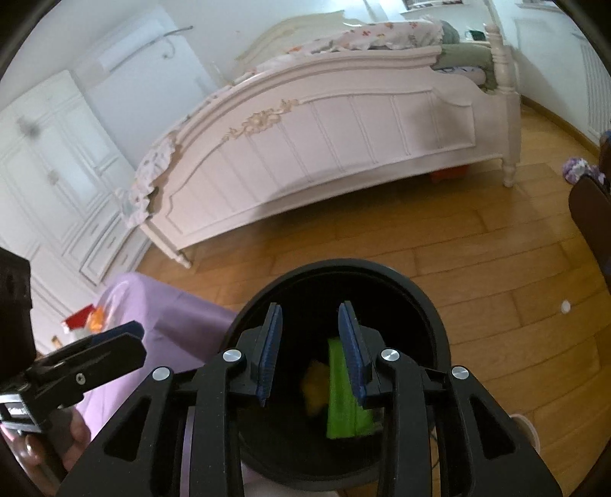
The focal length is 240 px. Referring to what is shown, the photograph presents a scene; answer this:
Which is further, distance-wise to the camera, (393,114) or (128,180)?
(128,180)

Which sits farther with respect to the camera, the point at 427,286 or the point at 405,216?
the point at 405,216

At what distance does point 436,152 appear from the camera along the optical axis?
746 mm

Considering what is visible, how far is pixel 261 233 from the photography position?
4.293 feet

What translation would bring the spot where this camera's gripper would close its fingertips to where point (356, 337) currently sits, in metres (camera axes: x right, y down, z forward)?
(0.019, -0.003, -0.039)

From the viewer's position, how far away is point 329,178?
2.973 ft

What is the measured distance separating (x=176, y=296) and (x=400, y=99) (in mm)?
827

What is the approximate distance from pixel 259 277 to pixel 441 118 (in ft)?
3.321

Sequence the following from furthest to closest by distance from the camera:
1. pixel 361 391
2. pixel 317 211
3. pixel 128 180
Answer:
pixel 128 180
pixel 317 211
pixel 361 391

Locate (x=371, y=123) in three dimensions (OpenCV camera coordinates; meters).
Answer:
(0.224, -0.455, 0.709)

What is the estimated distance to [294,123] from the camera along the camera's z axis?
74.2 centimetres

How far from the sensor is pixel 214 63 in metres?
2.032

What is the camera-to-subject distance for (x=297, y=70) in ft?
1.907

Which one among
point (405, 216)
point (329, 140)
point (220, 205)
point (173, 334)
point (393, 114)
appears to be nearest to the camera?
point (173, 334)

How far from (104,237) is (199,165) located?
176.5cm

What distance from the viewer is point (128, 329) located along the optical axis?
14.4 cm

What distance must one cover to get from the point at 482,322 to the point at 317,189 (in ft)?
2.566

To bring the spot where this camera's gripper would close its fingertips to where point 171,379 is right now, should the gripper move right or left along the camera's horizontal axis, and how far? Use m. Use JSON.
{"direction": "left", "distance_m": 0.048}

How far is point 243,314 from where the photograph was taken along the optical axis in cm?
31.4

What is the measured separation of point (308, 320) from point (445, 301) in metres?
0.495

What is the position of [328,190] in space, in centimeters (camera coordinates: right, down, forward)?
(9.1, -26.3, 95.1)

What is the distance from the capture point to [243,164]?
0.887m

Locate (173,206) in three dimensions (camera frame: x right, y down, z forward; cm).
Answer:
(-68.9, -24.9, 107.4)

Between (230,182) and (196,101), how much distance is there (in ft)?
7.516

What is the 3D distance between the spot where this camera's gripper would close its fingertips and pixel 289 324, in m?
0.241

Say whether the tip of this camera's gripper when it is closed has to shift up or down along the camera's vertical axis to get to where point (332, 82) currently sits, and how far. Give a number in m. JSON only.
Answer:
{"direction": "up", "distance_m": 0.589}

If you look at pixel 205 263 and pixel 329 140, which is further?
pixel 205 263
